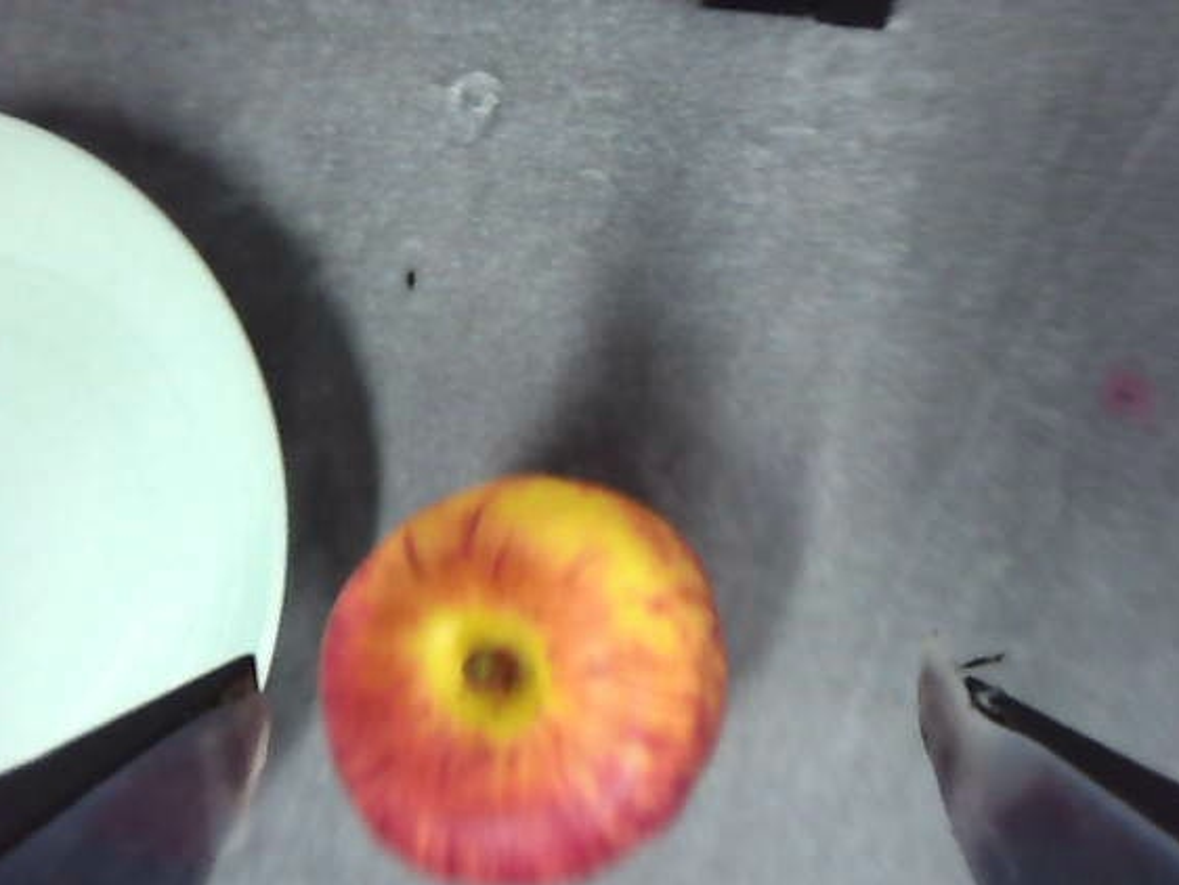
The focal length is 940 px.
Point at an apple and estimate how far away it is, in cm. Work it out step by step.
Pixel: (523, 661)
Opposite edges: (322, 682), (724, 682)
Apparent span = 724 - 322 = 402 px
Actual span ≈ 6.8 cm
Depth = focal length * actual span / apparent span = 940 * 6.8 / 402 = 15.9 cm
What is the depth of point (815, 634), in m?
0.208
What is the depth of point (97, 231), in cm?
21.7
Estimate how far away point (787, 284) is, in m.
0.214
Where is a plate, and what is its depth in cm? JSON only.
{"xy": [103, 498], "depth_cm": 22.5}
